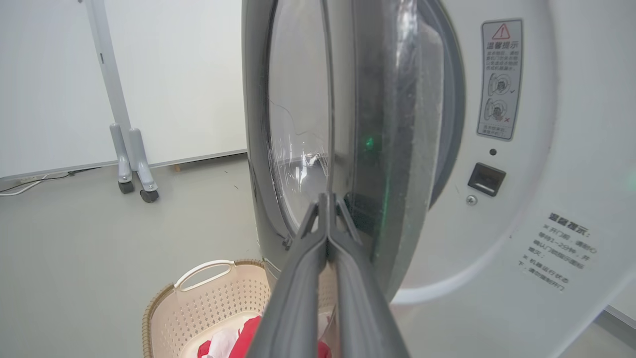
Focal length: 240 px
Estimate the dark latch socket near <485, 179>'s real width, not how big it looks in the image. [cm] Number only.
1.8

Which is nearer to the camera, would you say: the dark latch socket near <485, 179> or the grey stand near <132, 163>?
dark latch socket

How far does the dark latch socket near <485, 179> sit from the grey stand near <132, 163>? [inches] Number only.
45.2

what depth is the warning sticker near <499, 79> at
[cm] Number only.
13.2

